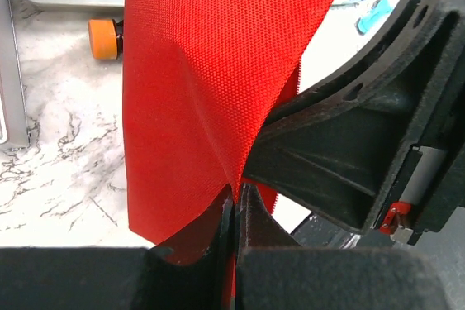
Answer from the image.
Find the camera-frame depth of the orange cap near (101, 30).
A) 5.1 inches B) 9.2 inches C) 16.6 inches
B) 9.2 inches
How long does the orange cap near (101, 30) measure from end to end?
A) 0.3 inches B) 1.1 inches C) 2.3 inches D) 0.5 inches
B) 1.1 inches
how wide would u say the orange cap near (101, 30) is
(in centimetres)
1.8 centimetres.
